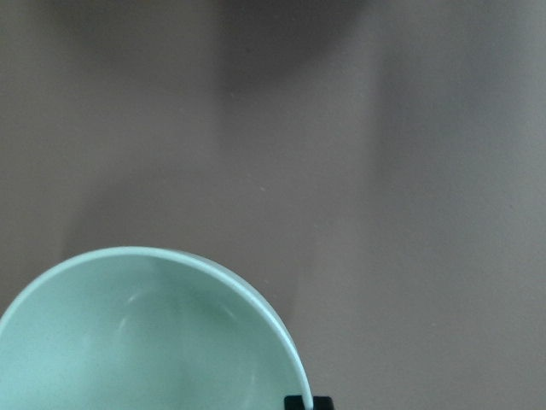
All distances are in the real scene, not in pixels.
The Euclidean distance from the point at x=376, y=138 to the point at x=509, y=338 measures 5.3 inches.
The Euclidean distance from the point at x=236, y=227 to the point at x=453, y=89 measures 5.6 inches.
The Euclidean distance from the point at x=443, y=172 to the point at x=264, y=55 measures 4.6 inches.
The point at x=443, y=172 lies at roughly 8.6 inches from the camera.
